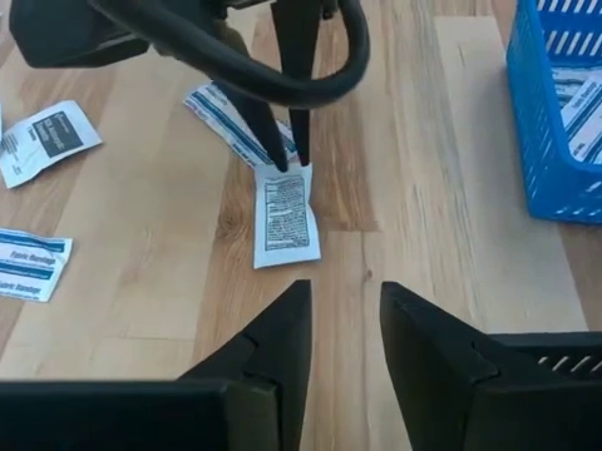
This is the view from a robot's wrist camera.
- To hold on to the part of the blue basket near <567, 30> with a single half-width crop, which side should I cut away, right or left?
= left
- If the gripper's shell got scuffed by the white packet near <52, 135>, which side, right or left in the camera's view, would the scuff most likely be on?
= left
